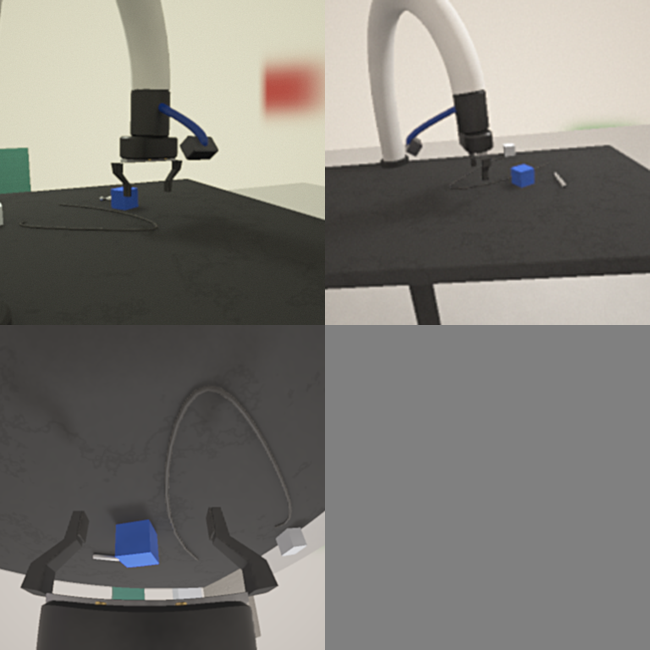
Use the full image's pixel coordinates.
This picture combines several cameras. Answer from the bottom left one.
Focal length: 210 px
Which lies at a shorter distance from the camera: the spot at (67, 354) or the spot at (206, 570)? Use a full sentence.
Out of the spot at (67, 354) and the spot at (206, 570), closest to the camera is the spot at (67, 354).
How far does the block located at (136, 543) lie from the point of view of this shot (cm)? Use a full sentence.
Seen from the camera, the block located at (136, 543) lies at a depth of 20.7 cm.
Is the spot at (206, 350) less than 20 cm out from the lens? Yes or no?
Yes
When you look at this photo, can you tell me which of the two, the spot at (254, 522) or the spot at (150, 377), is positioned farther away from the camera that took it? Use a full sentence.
Comparing how far the spot at (254, 522) and the spot at (150, 377) are from the camera, the farther is the spot at (254, 522).
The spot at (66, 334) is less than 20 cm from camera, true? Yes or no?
Yes
